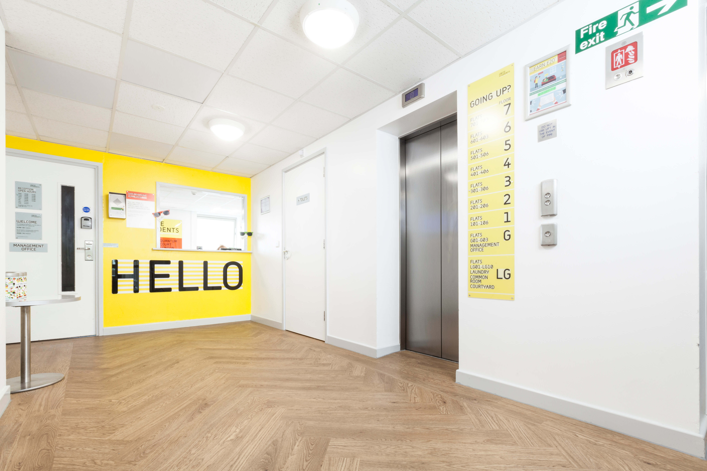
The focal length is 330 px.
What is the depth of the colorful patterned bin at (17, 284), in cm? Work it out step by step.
Edges: (16, 271), (16, 299)
Actual size ≈ 19.6 cm
Size in the image = 299 - 271 = 28 px
Depth = focal length · actual size / size in the image = 330 · 19.6 / 28 = 231.0 cm
